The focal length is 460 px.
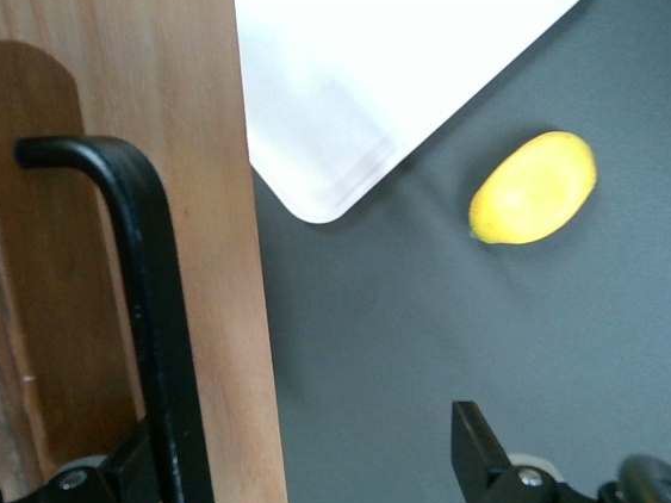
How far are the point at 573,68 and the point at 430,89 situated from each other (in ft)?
0.296

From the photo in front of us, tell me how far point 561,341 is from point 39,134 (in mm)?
334

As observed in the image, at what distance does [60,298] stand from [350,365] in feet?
0.993

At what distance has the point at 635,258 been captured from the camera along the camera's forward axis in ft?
0.982

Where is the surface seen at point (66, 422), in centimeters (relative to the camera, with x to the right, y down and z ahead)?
(-7.1, 4.5, 12.1)

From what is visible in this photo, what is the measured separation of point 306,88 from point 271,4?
6.8cm

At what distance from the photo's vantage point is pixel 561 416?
34.2 centimetres

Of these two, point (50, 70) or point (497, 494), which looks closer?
point (497, 494)

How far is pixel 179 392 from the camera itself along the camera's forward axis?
10.7 cm

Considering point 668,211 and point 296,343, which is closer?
point 668,211

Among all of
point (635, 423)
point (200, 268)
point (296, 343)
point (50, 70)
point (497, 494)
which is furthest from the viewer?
point (296, 343)

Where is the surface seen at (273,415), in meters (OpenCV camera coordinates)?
(-0.029, 0.077, 0.216)

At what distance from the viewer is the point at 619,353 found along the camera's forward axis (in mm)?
317

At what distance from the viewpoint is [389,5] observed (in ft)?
1.033

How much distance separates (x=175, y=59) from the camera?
16.1 cm

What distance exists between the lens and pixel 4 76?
0.354 ft

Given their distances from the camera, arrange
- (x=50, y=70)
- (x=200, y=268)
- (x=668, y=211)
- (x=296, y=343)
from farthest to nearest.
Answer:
(x=296, y=343) > (x=668, y=211) > (x=200, y=268) > (x=50, y=70)

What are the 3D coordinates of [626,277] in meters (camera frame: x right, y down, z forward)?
(0.195, 0.017, 0.304)

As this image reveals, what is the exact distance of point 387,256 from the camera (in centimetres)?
36.2

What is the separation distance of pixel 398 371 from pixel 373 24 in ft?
0.880

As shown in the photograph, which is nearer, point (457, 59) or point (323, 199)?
point (457, 59)

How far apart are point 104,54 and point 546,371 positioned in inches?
13.29

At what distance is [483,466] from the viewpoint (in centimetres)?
10.4
